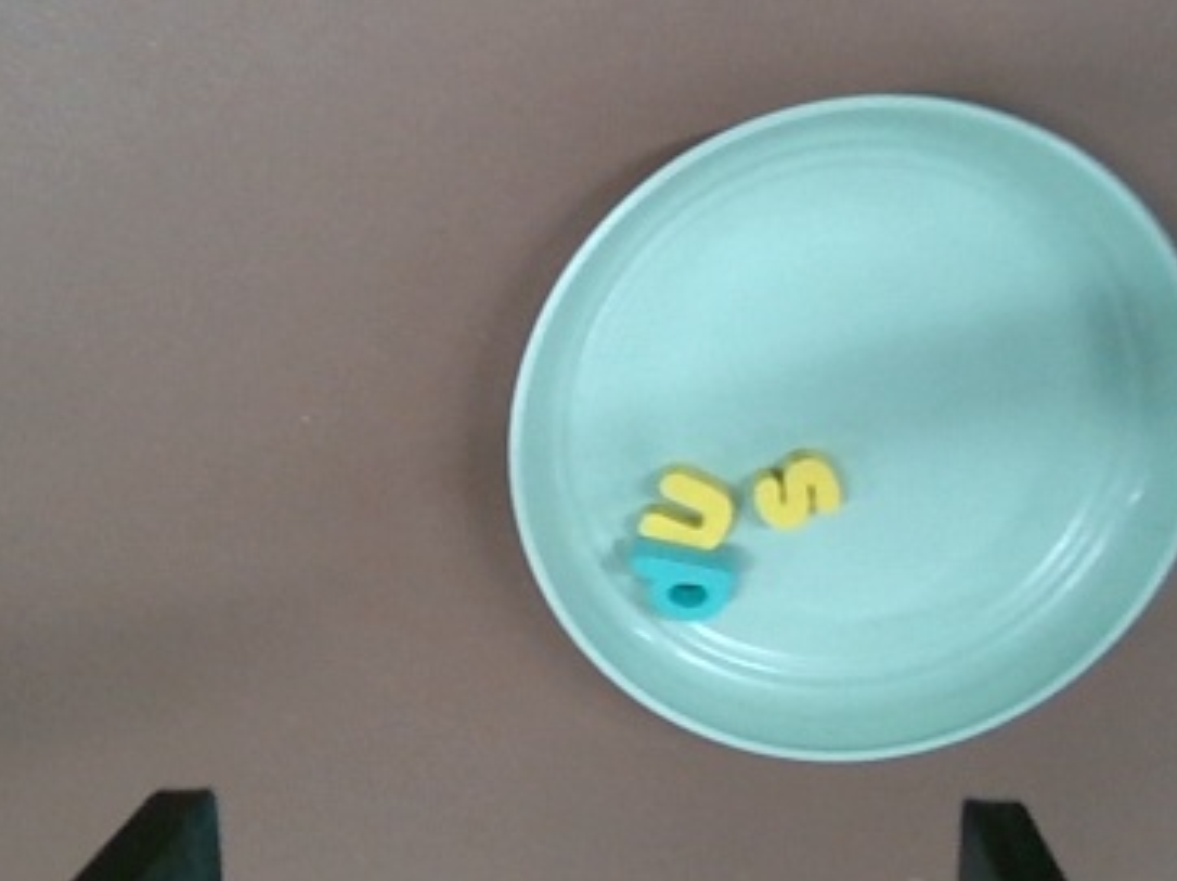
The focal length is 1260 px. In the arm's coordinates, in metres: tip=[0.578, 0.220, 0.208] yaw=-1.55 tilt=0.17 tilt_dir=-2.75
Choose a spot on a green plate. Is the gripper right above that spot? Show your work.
Green plate: pixel (866, 424)
Spot straight below the gripper: (593, 386)
Offset right in the image ≈ 0.080 m
Offset up in the image ≈ -0.017 m
Image right, in the arm's axes = (cos(yaw), sin(yaw)) = (cos(-1.55), sin(-1.55)) = (0.021, -1.000)
Image up, in the arm's axes = (-sin(yaw), cos(yaw)) = (1.000, 0.021)
Move = offset right × image right + offset up × image up = 0.080 × (0.021, -1.000) + (-0.017) × (1.000, 0.021) = (-0.015, -0.080) m
Target = tip + move = (0.578, 0.220) + (-0.015, -0.080) = (0.563, 0.140) m
Distance to move = √((-0.015)² + (-0.080)²) = 0.081 m
Lined up (within 0.02 m)? 0.081 ≥ 0.02, so no
